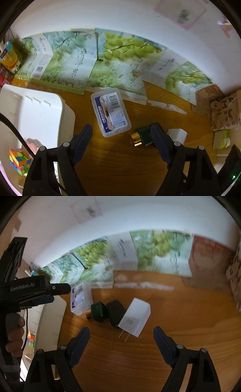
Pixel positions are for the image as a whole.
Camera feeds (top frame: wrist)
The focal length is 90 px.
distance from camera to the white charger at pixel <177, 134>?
16.8 cm

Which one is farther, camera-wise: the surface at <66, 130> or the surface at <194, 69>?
The surface at <194, 69>

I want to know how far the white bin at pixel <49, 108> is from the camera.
17.6 cm

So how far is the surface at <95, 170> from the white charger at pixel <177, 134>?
20.4 cm

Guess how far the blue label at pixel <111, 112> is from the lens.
17.1 cm

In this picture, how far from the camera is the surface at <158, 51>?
17.1 cm

